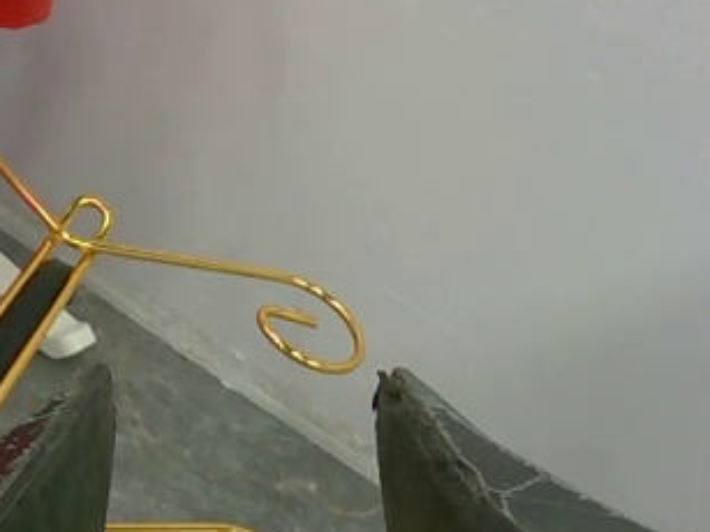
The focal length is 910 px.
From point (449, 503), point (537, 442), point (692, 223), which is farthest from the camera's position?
point (537, 442)

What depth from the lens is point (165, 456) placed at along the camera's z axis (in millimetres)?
640

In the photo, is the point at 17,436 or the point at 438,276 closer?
the point at 17,436

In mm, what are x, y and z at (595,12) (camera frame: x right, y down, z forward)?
(137, -145, 541)

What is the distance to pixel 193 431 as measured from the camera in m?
0.673

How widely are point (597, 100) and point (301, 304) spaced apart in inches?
10.09

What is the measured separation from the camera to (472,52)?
57.0 cm

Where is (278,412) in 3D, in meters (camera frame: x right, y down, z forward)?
(-0.062, 0.119, 0.725)

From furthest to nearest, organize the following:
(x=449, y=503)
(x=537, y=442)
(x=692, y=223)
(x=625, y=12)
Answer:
(x=537, y=442) → (x=692, y=223) → (x=625, y=12) → (x=449, y=503)

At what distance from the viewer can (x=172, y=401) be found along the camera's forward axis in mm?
686

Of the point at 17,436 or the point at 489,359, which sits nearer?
the point at 17,436

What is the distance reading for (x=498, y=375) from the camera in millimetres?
657

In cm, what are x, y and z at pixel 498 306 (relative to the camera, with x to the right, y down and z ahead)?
(9.7, 2.8, 63.5)

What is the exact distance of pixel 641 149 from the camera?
1.850ft

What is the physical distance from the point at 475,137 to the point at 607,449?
0.802ft

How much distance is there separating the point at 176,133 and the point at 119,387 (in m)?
0.197

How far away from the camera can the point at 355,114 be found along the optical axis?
24.05 inches

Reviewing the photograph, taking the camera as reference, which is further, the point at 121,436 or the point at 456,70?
the point at 121,436

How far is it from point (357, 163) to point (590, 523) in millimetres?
547

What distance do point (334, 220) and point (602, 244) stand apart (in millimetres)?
180

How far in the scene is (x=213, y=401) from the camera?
0.708 metres

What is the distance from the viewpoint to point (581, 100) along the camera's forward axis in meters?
0.562

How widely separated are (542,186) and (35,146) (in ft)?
1.297
